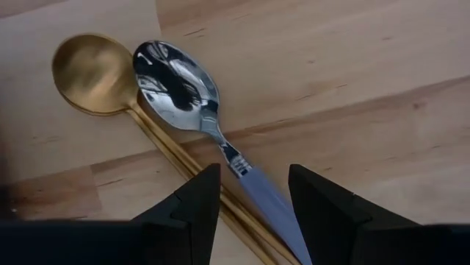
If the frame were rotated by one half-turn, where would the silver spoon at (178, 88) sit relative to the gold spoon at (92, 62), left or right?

left

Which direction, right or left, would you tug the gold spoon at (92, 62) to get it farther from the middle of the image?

left

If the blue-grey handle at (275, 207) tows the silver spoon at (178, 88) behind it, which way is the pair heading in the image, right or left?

right

